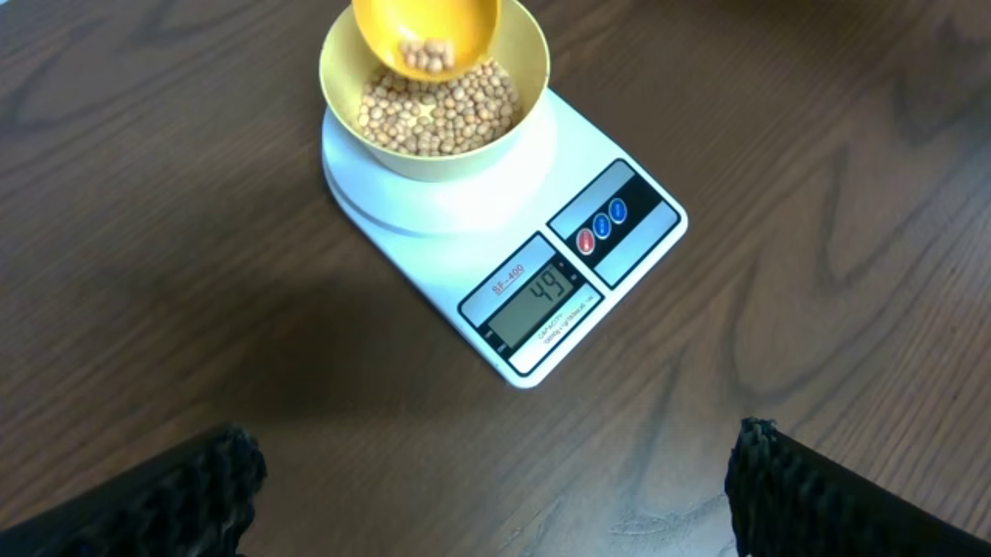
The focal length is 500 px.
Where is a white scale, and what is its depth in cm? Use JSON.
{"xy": [524, 242], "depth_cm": 29.4}
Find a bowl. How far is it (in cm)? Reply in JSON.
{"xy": [349, 62], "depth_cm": 27.9}
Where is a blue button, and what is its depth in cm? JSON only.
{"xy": [617, 208], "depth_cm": 30.4}
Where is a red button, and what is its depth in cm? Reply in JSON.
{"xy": [586, 239], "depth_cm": 29.8}
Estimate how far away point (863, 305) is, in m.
0.308
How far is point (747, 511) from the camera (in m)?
0.090
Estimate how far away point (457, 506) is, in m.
0.266
